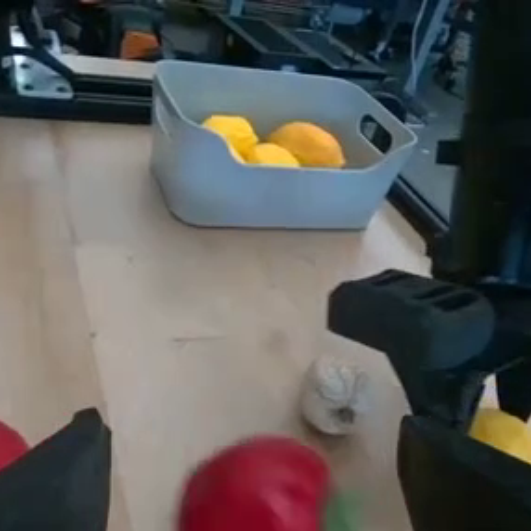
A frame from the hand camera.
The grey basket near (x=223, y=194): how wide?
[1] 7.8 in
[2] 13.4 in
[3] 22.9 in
1
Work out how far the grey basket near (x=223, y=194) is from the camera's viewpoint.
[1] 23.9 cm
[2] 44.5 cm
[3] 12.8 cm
2
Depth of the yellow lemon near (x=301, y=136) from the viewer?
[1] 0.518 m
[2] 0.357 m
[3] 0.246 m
1
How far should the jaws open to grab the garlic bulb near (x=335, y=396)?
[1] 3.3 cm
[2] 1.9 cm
1
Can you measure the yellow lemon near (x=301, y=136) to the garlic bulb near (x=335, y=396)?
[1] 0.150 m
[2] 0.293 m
2
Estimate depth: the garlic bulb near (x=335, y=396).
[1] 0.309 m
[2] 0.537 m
1
